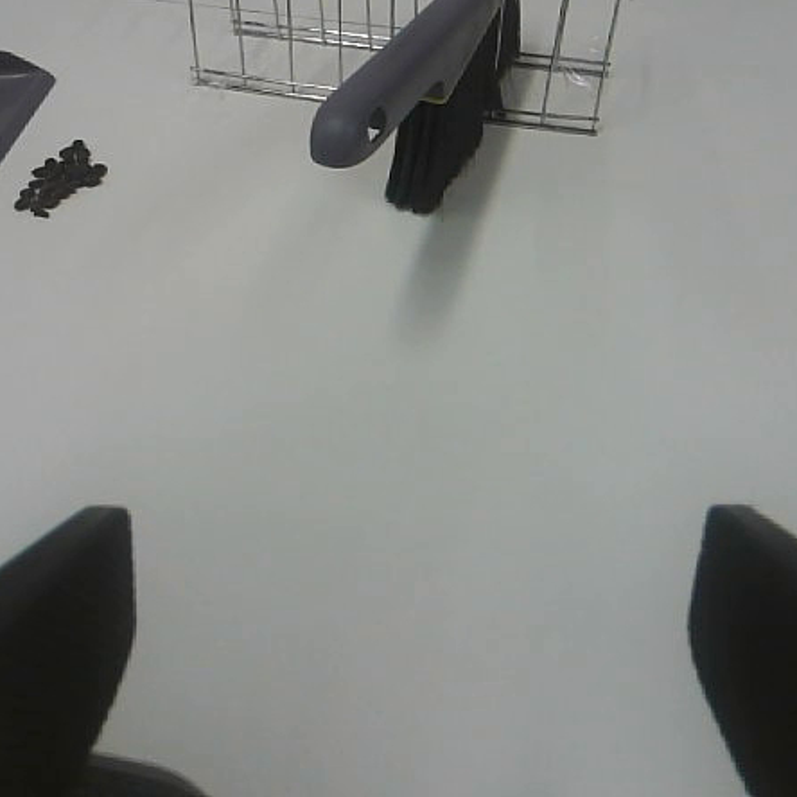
[INFO] distance, fingertips to the brush at (428,87): 393mm
